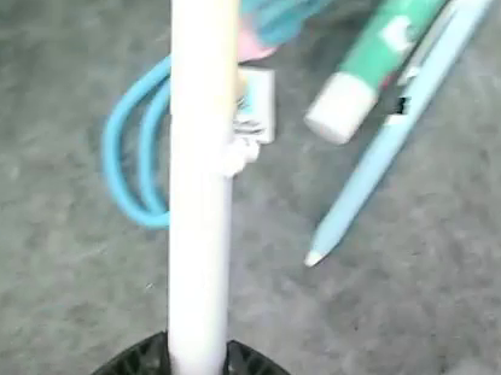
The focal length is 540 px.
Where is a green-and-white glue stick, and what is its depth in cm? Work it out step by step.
Position in the image: (348, 97)
Endpoints: (359, 37), (400, 65)
Span in the image = √((400 - 359)² + (65 - 37)²) = 50 px
True span ≈ 2.0 cm
Depth = focal length × true span / span in the image = 540 × 2.0 / 50 = 21.6 cm
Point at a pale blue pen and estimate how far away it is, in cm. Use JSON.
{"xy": [453, 30], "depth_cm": 22.3}
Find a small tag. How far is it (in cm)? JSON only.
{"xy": [254, 121], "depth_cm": 23.0}
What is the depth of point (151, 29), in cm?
22.0
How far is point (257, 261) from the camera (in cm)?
24.3
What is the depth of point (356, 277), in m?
0.25
